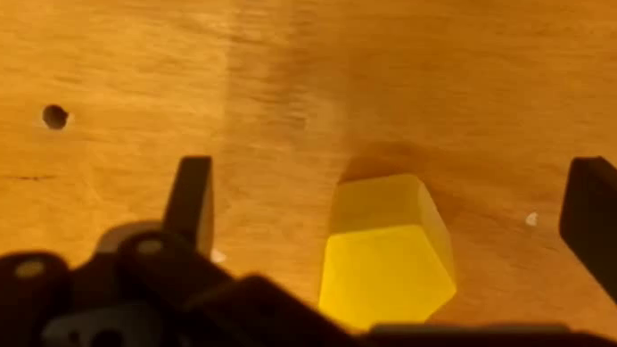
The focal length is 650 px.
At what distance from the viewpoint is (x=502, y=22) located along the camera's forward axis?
19.6 centimetres

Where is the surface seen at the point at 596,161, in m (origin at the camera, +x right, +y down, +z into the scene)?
(0.066, -0.003, 0.154)

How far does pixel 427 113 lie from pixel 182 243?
115mm

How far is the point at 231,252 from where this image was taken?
0.772 feet

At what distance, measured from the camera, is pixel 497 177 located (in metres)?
0.213

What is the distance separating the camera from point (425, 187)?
0.689 ft

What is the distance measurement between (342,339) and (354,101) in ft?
0.431

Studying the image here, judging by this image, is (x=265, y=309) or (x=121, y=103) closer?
(x=265, y=309)

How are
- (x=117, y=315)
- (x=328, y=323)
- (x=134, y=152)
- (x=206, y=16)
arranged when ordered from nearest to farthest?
(x=328, y=323) → (x=117, y=315) → (x=206, y=16) → (x=134, y=152)

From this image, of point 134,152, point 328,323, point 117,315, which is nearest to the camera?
point 328,323

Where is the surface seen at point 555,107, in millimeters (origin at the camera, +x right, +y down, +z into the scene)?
(75, -20, 203)

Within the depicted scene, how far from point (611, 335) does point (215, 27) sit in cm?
16.7

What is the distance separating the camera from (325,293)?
0.186m

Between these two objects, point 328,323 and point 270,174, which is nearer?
point 328,323

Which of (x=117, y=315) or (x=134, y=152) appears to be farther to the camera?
(x=134, y=152)

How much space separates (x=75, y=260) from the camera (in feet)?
0.802

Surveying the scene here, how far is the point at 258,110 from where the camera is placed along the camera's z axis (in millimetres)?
215

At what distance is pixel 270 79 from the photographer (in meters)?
0.210

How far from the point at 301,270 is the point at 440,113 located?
0.074 m

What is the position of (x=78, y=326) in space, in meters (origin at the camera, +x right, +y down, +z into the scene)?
(-0.038, 0.025, 0.109)

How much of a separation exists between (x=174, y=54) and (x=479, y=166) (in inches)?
4.14

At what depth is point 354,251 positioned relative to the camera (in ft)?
0.593

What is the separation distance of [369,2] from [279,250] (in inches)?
3.59
